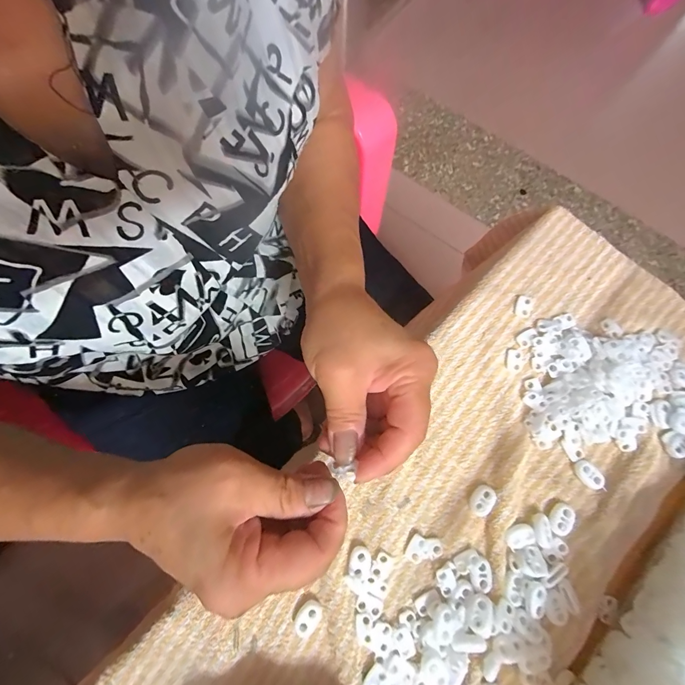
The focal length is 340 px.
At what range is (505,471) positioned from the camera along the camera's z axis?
10.15 inches

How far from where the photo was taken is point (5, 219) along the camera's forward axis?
13.3 centimetres

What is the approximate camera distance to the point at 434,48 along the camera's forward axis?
67.81 inches

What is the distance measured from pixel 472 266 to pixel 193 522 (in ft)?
1.23

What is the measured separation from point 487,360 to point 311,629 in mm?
235

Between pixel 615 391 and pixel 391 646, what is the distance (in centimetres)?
25.0

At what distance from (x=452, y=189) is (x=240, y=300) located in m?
0.79

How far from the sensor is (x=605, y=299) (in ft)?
0.98

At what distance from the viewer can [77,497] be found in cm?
16.4

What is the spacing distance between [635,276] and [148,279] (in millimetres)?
383

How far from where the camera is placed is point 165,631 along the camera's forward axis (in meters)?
0.24

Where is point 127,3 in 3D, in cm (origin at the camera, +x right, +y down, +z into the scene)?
(-8.0, -12.6, 12.7)

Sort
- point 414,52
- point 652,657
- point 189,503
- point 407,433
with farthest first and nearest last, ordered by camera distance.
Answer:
point 414,52 → point 652,657 → point 407,433 → point 189,503

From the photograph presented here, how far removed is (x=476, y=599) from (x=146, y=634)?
231 mm

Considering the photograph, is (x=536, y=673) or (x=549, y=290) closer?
(x=536, y=673)

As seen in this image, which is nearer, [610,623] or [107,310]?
[107,310]

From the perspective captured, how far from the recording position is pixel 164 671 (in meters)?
0.23

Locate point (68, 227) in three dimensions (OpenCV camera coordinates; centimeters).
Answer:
(-11.7, -4.9, 14.6)

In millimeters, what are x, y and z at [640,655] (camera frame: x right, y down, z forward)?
(185, 194, 212)

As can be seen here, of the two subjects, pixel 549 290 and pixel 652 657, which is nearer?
pixel 652 657

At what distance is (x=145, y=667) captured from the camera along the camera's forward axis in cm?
23.3

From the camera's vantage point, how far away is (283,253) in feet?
1.05

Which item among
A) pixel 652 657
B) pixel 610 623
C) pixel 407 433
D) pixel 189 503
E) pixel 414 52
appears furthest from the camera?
pixel 414 52
